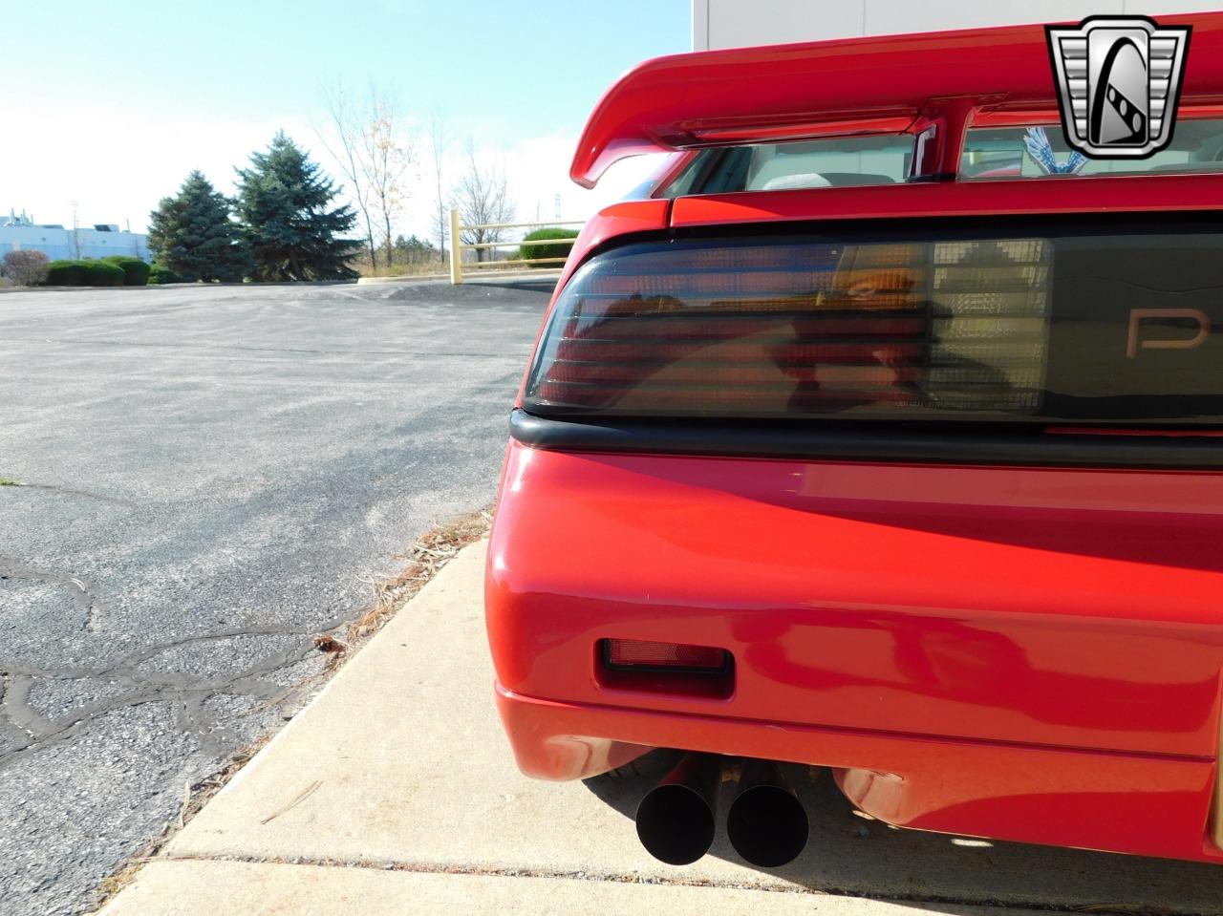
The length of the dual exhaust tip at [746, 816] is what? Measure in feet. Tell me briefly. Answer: Roughly 0.6ft.
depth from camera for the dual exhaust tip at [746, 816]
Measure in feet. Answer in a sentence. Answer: That's 4.2ft.
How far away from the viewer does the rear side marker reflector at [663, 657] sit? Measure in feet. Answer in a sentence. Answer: It's about 4.0ft away.
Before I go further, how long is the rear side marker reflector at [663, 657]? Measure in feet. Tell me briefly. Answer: Roughly 0.4ft.
